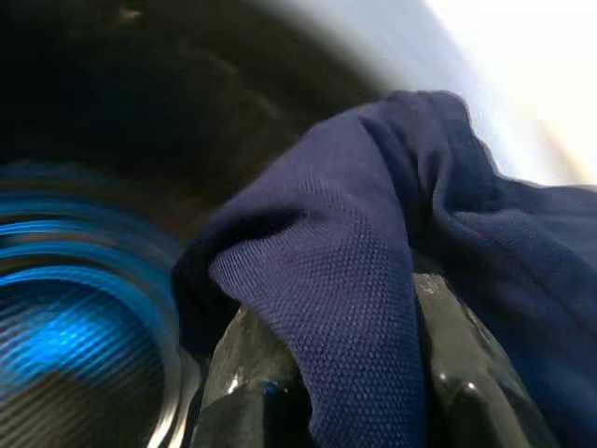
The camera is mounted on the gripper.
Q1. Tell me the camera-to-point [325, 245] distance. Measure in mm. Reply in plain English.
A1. 67 mm from the camera.

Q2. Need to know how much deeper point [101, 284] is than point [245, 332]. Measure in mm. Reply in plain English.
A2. The gap is 547 mm.

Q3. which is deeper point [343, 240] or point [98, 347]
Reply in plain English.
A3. Point [98, 347], by depth.

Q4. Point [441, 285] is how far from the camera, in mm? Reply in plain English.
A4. 65 mm.

